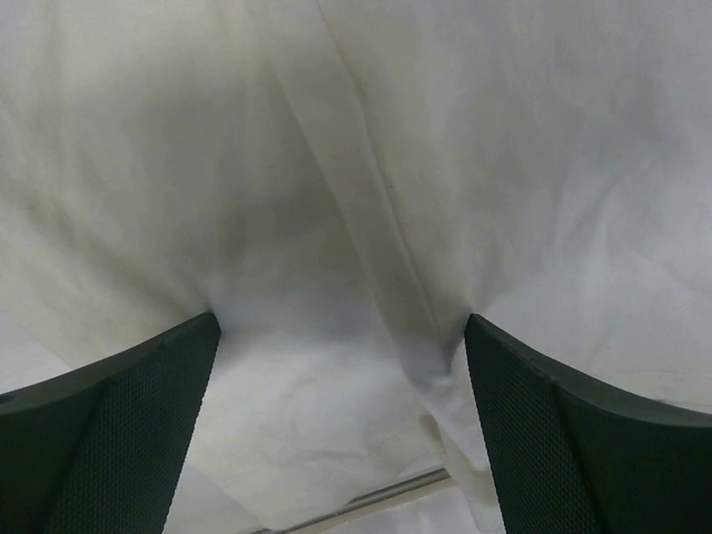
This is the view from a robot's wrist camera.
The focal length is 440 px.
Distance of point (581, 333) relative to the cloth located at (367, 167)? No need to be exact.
About 115 millimetres apart.

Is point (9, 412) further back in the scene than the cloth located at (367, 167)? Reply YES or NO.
NO

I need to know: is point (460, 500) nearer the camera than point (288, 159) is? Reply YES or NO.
NO

